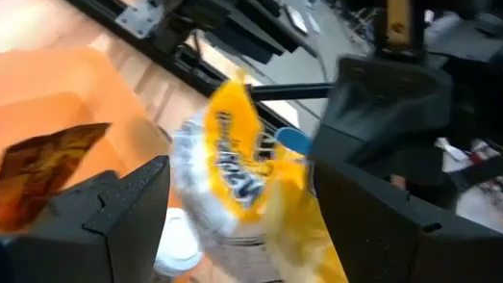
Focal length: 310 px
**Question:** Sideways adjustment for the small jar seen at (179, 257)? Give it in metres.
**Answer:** About 0.035m to the left.

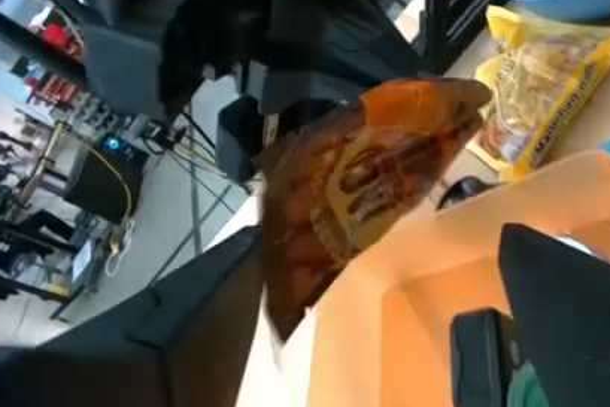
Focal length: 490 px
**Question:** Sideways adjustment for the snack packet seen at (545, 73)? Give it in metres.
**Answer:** About 0.150m to the right.

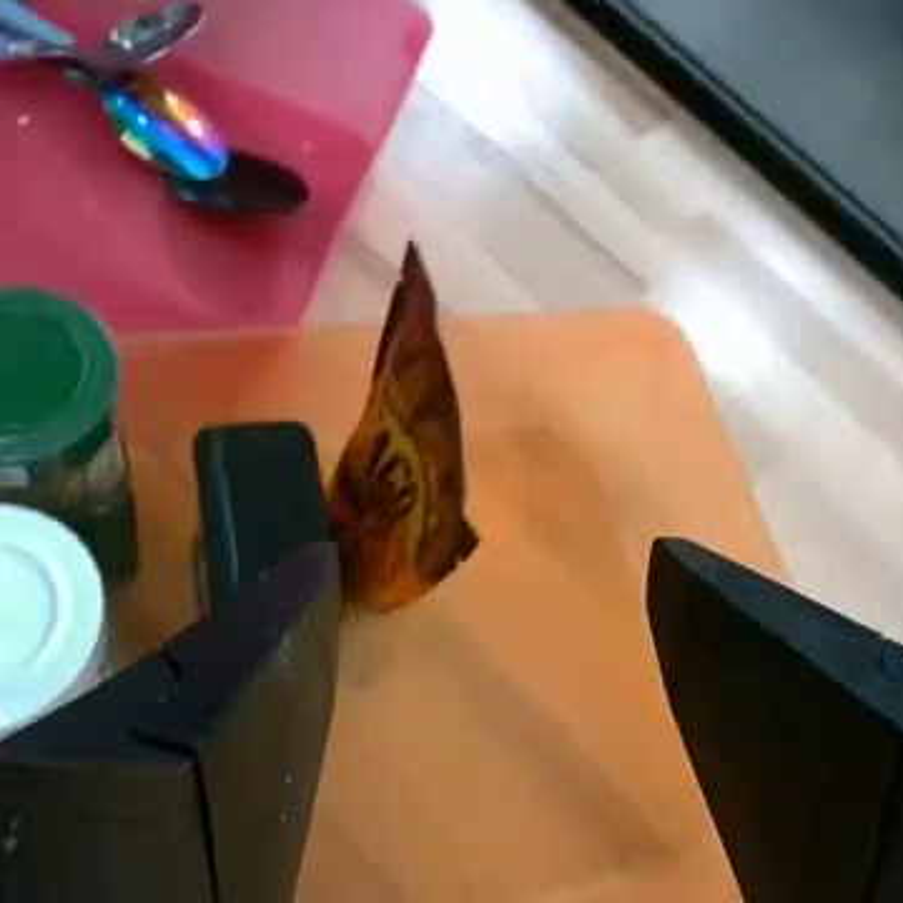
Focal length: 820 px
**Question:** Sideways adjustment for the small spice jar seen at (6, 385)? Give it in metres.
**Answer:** About 0.103m to the left.

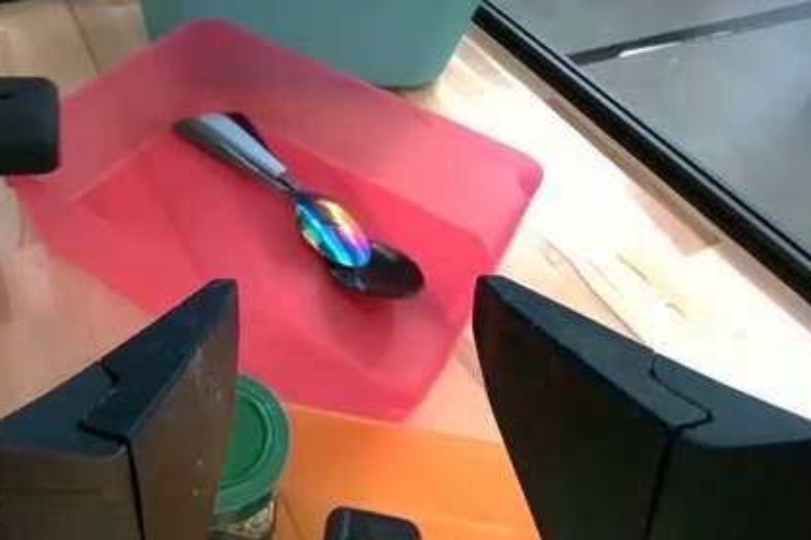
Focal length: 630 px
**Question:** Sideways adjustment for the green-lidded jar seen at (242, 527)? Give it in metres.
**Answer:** About 0.032m to the left.

